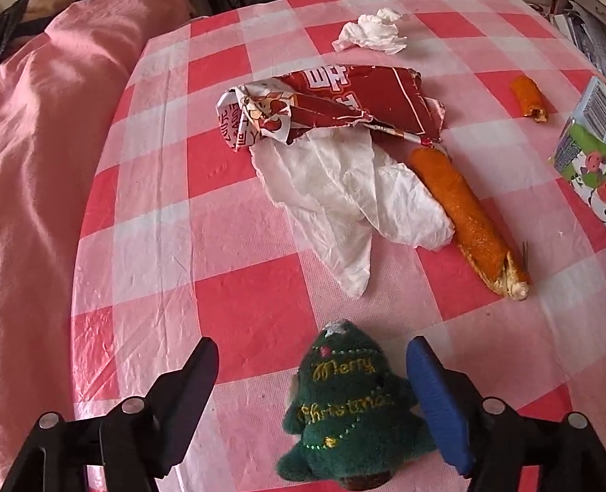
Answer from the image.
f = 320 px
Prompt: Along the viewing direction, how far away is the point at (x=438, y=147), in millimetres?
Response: 162 millimetres

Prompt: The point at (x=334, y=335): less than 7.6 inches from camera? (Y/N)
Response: Y

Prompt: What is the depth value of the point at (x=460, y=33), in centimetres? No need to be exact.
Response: 23 centimetres

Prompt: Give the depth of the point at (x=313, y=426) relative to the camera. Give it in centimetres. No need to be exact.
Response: 10 centimetres

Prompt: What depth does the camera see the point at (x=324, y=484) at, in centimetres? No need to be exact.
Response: 11 centimetres

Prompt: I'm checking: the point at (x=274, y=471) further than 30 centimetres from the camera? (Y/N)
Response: N

